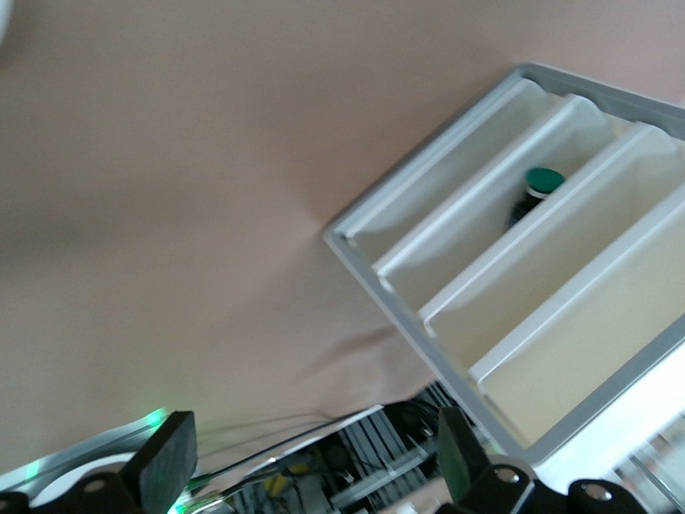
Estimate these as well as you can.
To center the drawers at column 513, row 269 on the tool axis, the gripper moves 5.9 inches right and 1.6 inches up.
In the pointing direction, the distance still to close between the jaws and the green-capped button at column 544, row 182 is 9.5 inches.
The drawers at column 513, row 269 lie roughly 9.4 inches from the fingertips.
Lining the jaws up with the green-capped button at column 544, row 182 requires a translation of 7.9 inches right and 4.6 inches up.
